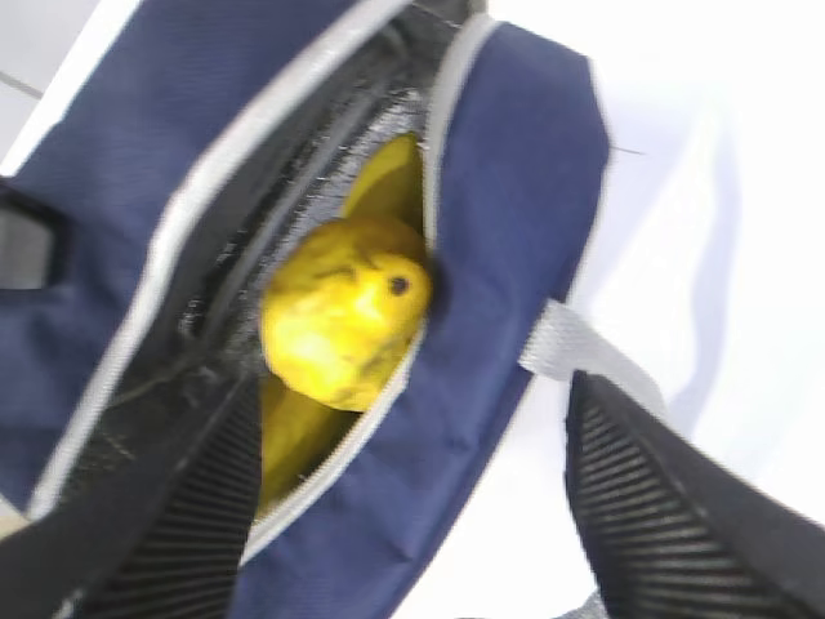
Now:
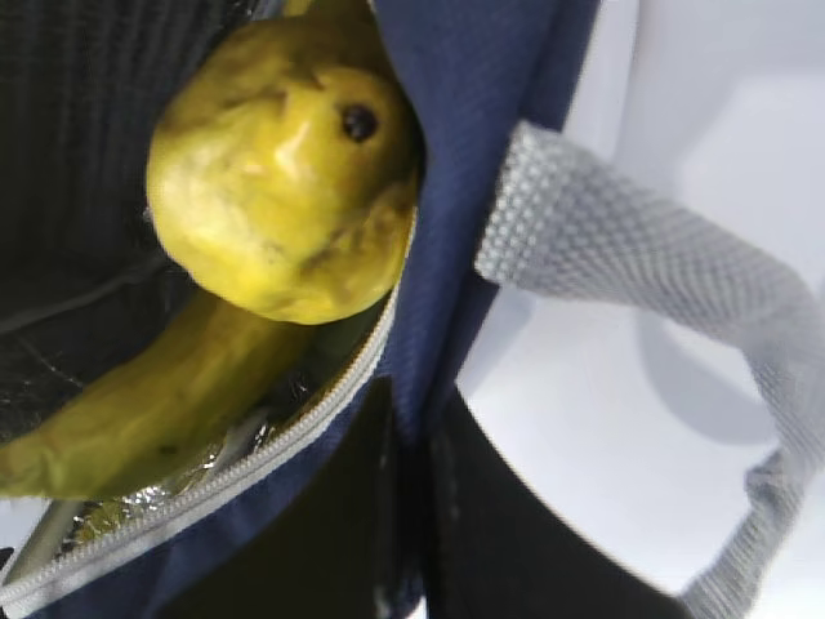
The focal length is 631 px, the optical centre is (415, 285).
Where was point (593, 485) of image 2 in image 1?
[543, 559]
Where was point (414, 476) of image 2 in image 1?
on the gripper
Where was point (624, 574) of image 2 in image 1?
on the gripper
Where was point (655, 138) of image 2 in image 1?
[585, 302]
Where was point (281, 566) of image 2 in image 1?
on the gripper
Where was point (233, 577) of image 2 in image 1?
on the gripper
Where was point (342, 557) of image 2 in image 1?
on the gripper
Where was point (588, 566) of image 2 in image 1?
on the gripper
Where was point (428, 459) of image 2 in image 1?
on the gripper
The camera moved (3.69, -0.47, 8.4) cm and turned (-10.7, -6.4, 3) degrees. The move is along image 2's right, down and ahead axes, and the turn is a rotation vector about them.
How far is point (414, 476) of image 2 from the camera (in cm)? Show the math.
Same point in image 1: it moves with the camera, so can't triangulate
Depth by eye ≈ 9.7 cm
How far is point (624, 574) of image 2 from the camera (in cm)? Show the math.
Same point in image 1: it moves with the camera, so can't triangulate
Depth by eye ≈ 6.3 cm
